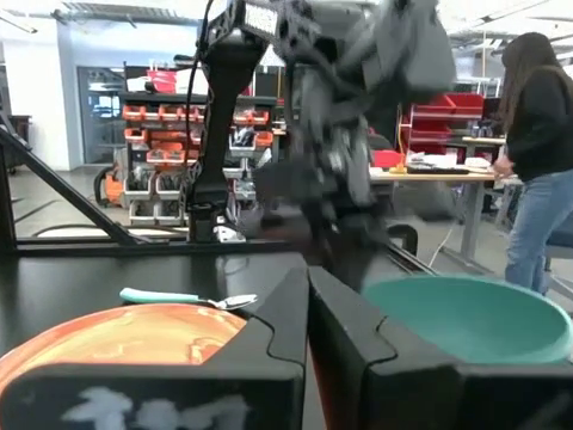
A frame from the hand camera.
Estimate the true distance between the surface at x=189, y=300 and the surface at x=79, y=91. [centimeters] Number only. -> 506.8
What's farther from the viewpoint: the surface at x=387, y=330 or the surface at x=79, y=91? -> surface at x=79, y=91
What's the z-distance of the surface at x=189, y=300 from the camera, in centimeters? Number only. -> 51.6
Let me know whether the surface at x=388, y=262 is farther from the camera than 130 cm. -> Nope
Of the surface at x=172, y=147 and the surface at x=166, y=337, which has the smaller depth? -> surface at x=166, y=337
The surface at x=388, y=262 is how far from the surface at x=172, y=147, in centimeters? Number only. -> 174.2
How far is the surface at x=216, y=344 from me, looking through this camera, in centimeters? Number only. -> 40.0
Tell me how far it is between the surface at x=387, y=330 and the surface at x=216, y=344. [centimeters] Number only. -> 36.1
